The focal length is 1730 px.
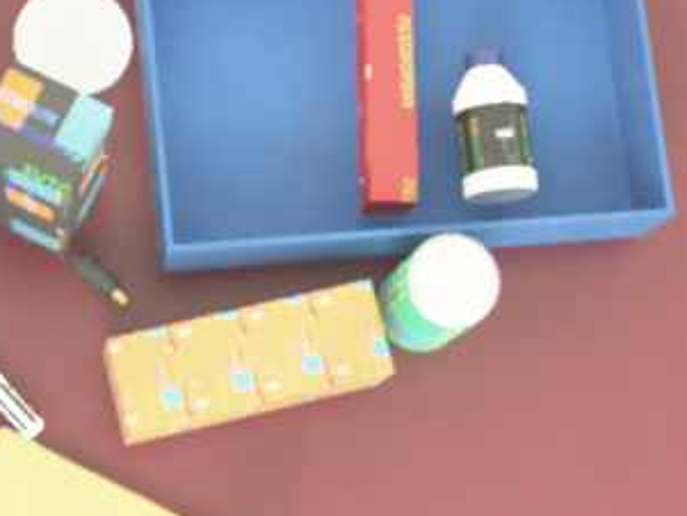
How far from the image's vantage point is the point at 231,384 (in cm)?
121.9

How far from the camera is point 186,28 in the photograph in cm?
133.9

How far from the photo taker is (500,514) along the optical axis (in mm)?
1306

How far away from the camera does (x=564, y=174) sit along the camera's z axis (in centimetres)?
136.7

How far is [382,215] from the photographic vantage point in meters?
1.335

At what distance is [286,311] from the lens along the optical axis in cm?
123.7

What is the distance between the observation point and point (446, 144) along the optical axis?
1.355 meters

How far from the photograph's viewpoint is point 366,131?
1.307 meters
